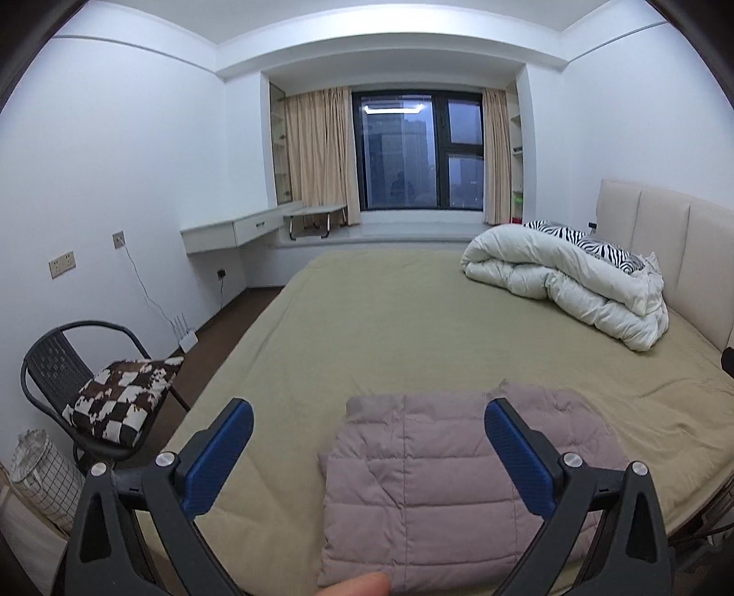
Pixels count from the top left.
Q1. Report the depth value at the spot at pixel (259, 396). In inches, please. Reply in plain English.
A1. In camera coordinates, the spot at pixel (259, 396) has a depth of 23.9 in.

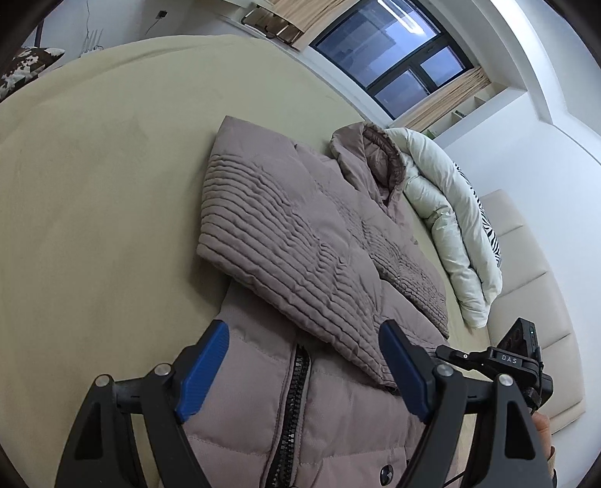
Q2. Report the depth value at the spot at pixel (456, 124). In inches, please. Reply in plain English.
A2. In camera coordinates, the spot at pixel (456, 124) has a depth of 73.2 in.

